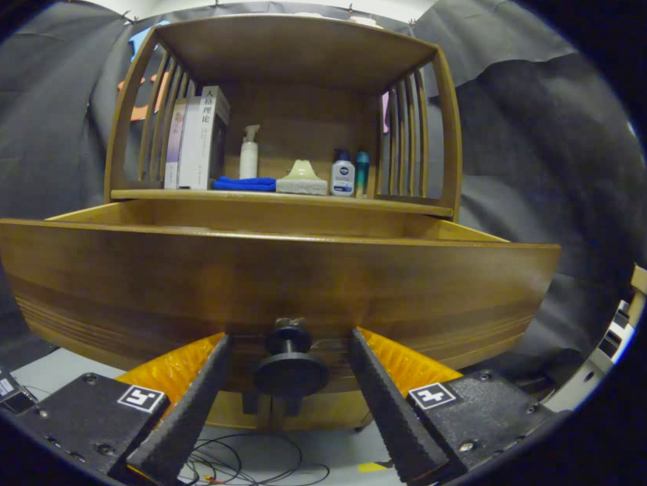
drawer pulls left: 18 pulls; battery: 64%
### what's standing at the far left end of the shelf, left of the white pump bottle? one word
books

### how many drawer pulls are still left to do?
18 pulls

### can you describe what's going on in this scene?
a wooden cabinet stands in front of dark curtains, with its drawer pulled open and a black knob between two gripper fingers. on the shelf above there are books, a few bottles, something blue and folded, and a pale tissue pack or similar item. some black cables lie on the floor below.

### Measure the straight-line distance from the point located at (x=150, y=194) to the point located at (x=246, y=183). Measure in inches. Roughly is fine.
~9 inches.

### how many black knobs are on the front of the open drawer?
just one

